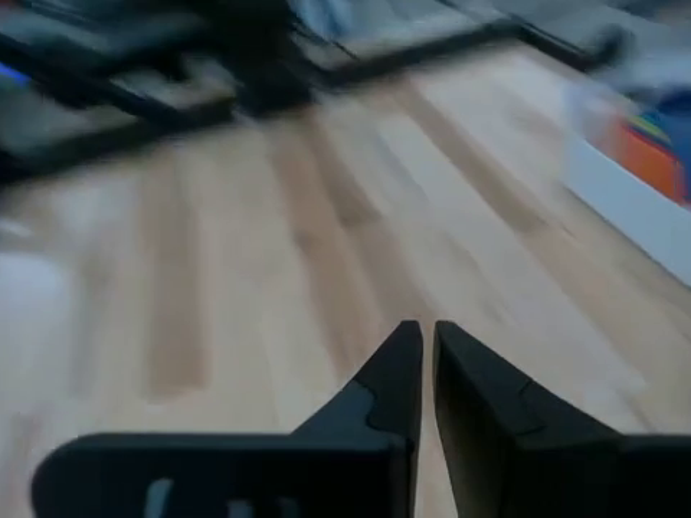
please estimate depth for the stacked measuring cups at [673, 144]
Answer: 310 mm
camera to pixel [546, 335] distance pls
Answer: 304 mm
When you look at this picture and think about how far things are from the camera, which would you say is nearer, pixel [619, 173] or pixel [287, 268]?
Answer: Pixel [619, 173]
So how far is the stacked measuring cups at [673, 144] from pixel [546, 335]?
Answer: 164 mm
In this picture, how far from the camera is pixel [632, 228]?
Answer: 342 mm
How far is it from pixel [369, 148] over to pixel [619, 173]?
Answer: 273 mm
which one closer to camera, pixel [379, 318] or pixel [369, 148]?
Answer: Pixel [379, 318]
